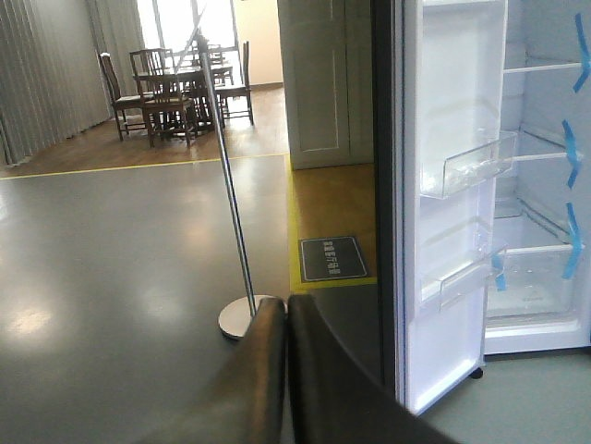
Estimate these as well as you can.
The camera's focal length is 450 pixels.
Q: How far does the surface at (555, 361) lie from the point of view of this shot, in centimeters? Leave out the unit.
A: 139.7
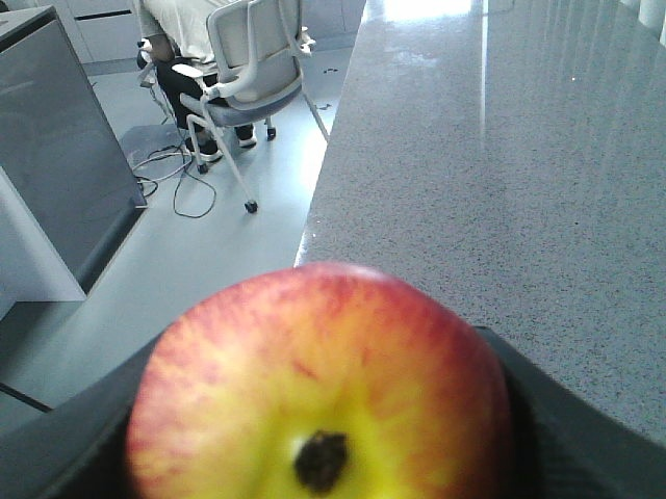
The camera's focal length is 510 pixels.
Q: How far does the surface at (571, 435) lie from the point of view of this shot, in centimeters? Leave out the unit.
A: 7.5
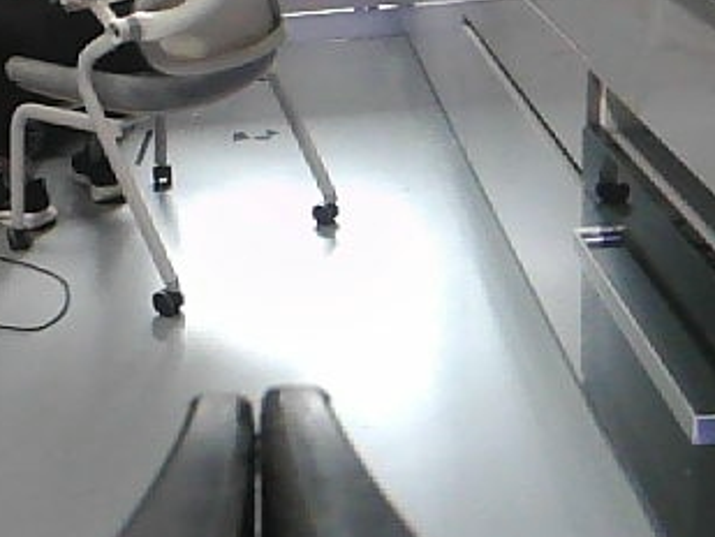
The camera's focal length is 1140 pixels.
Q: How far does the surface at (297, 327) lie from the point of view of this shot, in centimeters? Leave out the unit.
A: 208.6
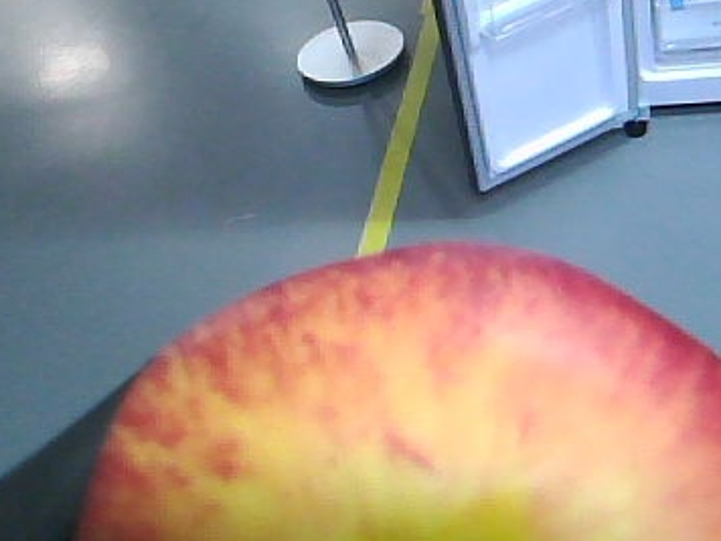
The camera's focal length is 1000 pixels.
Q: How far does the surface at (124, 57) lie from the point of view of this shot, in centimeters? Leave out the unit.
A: 273.9
